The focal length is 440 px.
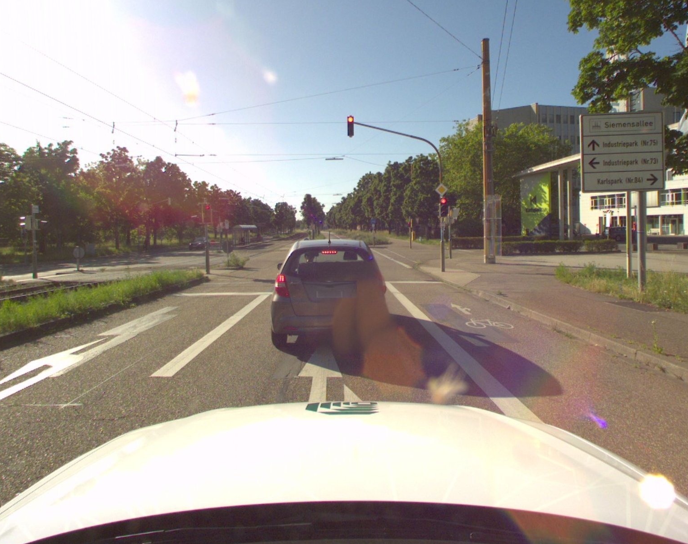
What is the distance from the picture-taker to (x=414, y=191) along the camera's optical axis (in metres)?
56.9

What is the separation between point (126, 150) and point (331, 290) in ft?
189

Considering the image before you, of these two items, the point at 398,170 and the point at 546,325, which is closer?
the point at 546,325

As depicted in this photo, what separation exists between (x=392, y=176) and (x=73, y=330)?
6208 cm

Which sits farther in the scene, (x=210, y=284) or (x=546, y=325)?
(x=210, y=284)

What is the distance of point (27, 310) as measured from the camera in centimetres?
777

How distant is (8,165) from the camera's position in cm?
3970

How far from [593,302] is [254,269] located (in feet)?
50.6

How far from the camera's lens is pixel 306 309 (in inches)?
232

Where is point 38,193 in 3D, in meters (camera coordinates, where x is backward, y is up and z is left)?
(-49.34, 9.02, 35.33)

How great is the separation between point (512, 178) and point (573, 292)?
4416 centimetres

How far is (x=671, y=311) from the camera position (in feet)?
27.4

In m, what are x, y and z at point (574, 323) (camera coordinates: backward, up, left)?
(-7.23, -0.80, -3.71)

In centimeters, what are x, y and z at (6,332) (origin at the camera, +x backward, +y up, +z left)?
(-668, -90, 516)

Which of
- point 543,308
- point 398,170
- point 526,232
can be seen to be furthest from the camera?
point 398,170

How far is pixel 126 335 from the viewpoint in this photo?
7.14 meters

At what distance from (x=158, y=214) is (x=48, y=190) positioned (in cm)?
2432

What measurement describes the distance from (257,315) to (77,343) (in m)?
3.20

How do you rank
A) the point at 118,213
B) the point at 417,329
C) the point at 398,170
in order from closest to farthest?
1. the point at 417,329
2. the point at 118,213
3. the point at 398,170

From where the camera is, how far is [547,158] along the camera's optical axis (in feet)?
176

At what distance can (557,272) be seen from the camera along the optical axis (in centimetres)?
1474

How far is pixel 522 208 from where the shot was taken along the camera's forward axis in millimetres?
52405

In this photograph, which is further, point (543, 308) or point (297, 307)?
point (543, 308)
